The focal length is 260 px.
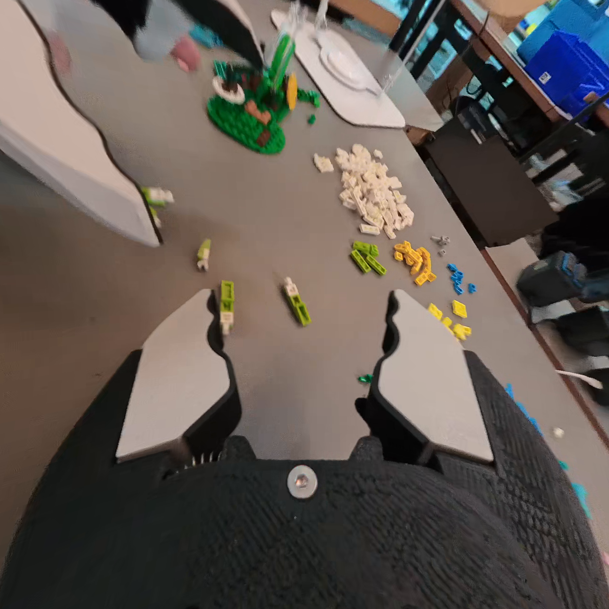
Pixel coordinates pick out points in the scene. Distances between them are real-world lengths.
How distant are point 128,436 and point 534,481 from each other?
9.1cm

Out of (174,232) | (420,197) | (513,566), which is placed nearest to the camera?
(513,566)

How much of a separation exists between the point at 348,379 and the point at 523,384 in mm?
231

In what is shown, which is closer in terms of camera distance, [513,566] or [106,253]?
[513,566]

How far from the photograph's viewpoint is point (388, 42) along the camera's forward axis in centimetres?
58.6

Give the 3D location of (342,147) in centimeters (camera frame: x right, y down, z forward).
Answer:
(4.8, -20.0, 32.4)

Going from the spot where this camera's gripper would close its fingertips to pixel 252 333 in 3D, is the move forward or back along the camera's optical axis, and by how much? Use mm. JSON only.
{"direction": "forward", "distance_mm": 32}

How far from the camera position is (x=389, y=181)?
0.33 m

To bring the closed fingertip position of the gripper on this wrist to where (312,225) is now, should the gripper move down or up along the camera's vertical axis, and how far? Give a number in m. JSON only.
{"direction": "up", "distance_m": 0.068}

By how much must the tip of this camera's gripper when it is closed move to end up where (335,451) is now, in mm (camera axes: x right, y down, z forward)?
(21, 104, 24)

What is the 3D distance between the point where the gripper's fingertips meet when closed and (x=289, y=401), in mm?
77

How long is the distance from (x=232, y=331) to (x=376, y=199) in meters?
0.22

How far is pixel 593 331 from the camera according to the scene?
33.7 cm

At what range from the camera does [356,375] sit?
0.20 m

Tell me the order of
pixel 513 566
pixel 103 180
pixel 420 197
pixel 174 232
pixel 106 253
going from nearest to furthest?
pixel 513 566, pixel 103 180, pixel 106 253, pixel 174 232, pixel 420 197

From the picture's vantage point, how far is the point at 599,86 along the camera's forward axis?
116.7 centimetres

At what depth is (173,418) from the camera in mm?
66

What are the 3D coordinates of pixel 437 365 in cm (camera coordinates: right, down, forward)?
(4.2, 1.9, 8.1)

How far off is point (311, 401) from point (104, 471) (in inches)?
5.23

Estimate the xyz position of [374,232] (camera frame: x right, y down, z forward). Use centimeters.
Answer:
(7.5, -7.8, 27.4)

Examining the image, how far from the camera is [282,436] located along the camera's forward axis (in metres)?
0.16

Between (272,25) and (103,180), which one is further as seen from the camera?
(272,25)

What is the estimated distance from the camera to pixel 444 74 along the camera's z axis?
2195mm

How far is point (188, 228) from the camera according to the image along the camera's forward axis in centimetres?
18.8

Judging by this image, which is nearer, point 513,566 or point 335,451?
point 513,566

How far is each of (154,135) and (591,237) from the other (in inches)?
70.94

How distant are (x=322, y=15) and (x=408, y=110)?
0.671ft
